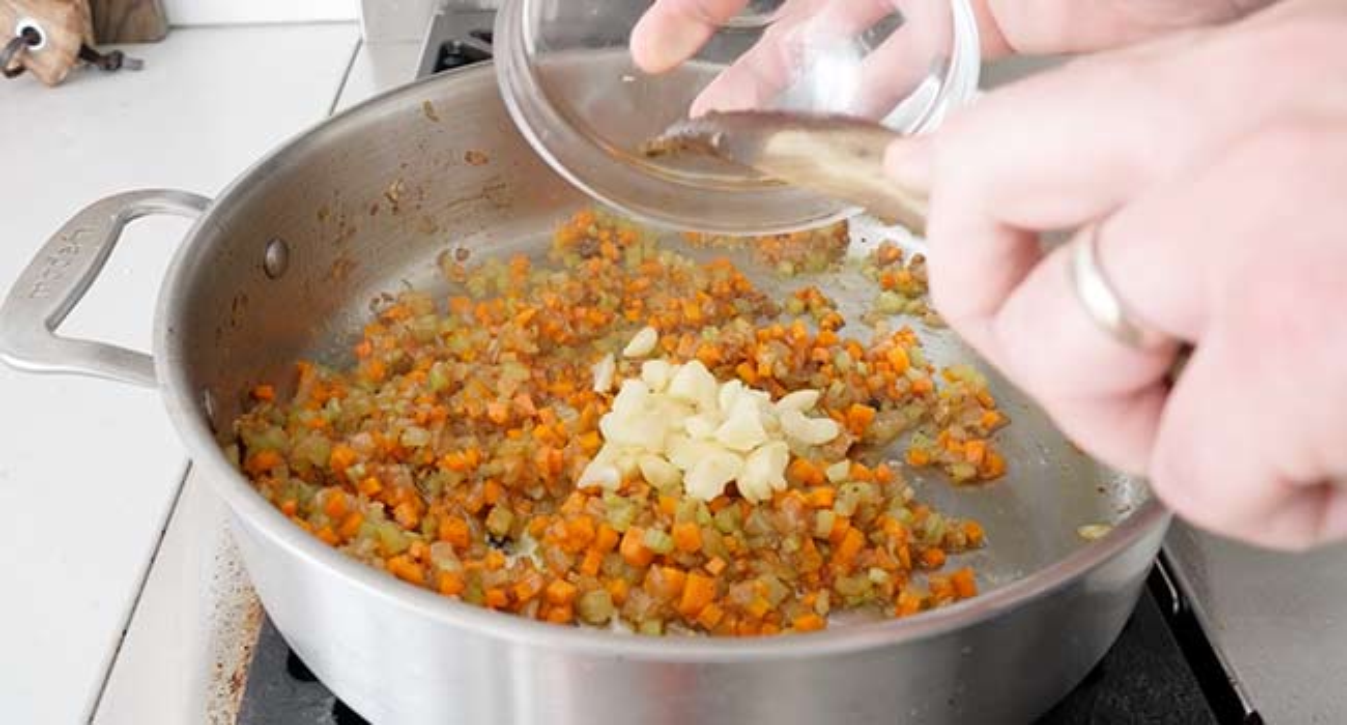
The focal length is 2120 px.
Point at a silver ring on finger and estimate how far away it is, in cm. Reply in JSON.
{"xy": [1109, 299], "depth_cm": 37.1}
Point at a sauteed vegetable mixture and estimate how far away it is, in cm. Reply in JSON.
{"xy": [639, 523], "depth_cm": 57.1}
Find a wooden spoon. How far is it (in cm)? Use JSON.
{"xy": [805, 156], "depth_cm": 47.8}
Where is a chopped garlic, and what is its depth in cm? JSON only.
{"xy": [701, 433], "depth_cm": 59.1}
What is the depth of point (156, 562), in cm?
56.5
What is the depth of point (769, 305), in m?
0.679
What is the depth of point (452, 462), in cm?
59.4
